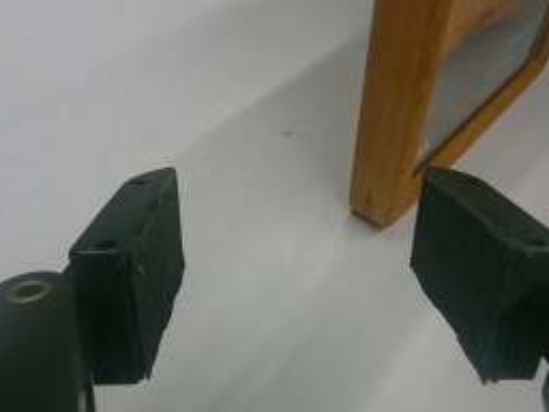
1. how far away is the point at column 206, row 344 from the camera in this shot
0.162 metres
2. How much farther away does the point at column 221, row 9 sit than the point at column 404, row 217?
0.069 metres
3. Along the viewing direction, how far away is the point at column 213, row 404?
0.150 metres
